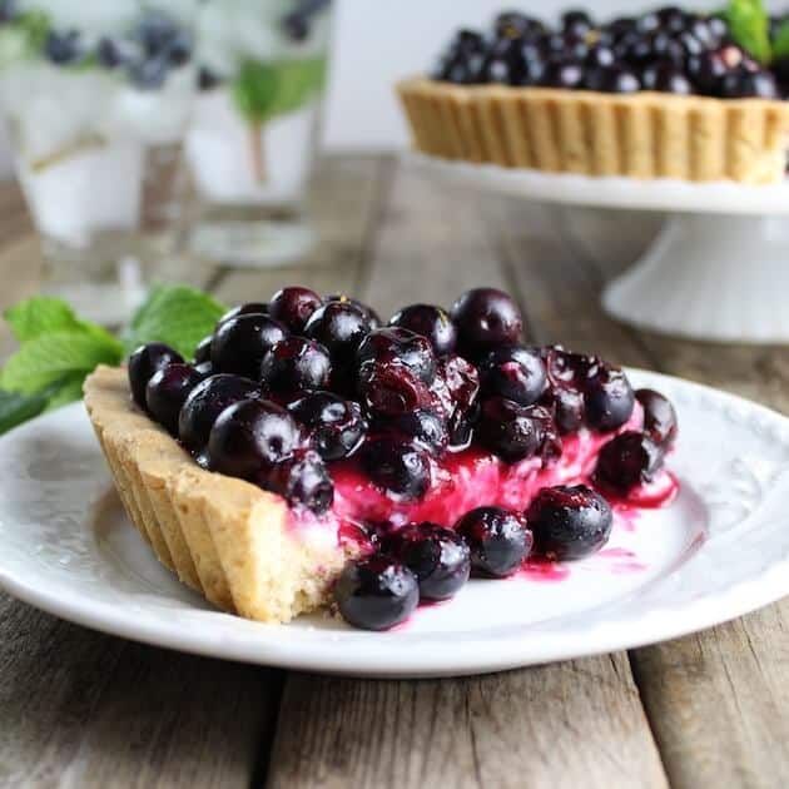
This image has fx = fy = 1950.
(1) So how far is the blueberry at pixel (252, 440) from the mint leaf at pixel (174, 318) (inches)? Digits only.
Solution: 4.7
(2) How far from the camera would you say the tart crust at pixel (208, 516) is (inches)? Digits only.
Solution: 13.1
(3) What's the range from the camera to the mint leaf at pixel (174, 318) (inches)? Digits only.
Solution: 17.9
